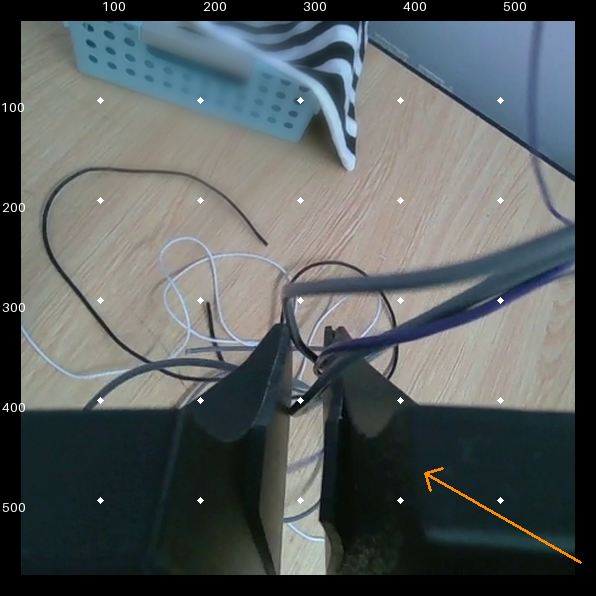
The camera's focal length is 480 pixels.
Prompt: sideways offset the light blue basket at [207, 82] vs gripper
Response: Left: 7.0 cm

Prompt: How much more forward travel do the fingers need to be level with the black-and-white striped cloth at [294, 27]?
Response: Roughly 36.5 cm

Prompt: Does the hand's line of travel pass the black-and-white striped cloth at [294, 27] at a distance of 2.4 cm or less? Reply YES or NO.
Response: NO

